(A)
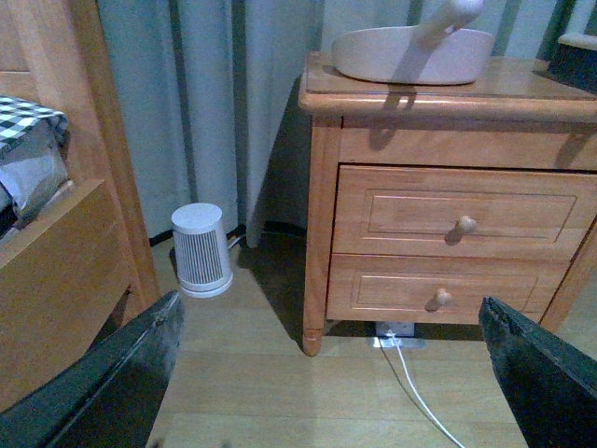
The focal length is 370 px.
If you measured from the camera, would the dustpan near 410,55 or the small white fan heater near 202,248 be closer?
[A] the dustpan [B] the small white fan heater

A

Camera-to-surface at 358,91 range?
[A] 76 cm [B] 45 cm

B

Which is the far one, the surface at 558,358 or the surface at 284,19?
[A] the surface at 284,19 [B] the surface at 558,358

A

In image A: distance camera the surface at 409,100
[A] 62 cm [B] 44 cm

B

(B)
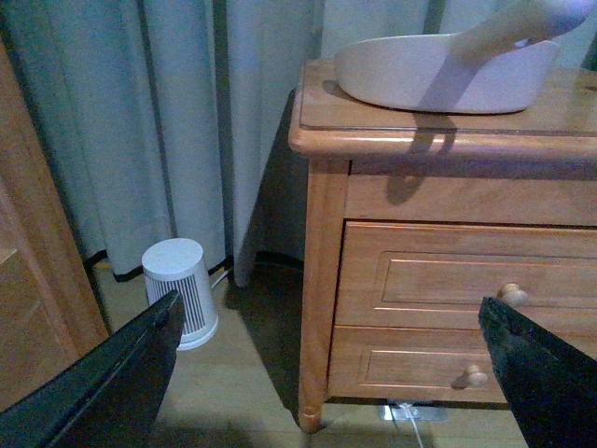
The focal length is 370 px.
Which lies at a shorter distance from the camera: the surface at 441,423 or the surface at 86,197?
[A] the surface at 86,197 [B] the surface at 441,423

B

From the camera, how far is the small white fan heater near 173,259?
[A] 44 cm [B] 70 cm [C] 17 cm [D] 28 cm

B

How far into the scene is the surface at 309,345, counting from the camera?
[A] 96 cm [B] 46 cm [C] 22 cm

B

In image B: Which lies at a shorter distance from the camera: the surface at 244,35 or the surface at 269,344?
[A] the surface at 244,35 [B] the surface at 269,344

A

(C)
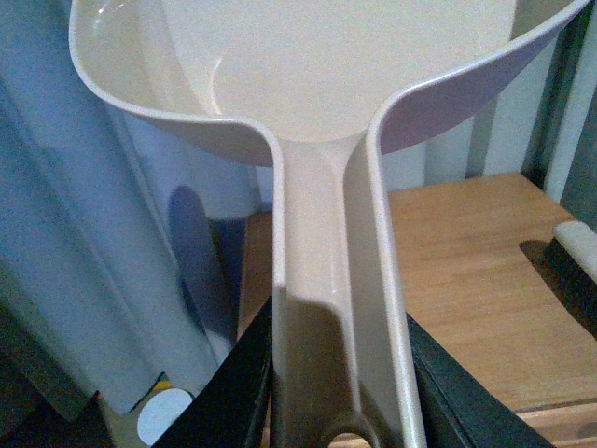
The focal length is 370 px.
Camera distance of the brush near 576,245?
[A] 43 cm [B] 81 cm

A

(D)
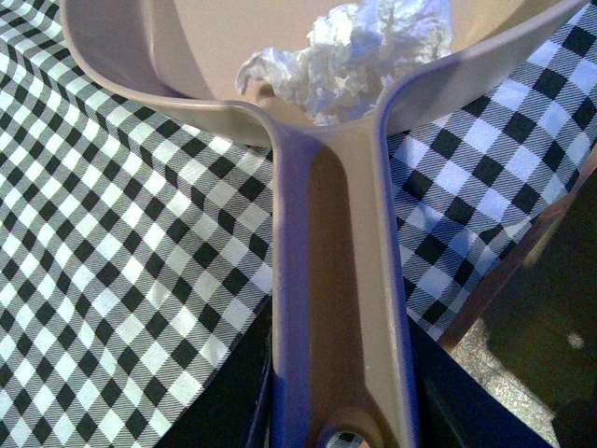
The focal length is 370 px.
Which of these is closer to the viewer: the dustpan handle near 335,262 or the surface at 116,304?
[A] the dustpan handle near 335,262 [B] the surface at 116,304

A

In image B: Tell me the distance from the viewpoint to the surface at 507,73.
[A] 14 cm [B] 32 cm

B

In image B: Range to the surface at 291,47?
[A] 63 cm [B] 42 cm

A

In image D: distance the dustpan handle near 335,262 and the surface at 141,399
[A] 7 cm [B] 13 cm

B

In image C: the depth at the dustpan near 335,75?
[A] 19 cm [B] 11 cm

A

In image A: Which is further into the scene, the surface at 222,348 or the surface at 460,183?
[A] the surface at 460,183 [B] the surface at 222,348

B

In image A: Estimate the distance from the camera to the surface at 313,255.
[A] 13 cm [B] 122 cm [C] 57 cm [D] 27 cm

C

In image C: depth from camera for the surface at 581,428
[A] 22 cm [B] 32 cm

B

